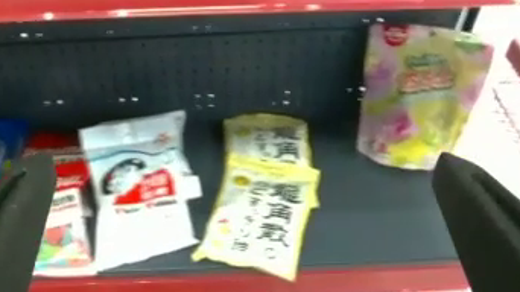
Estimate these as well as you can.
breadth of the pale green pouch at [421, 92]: 15.3 cm.
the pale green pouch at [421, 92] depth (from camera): 71.8 cm.
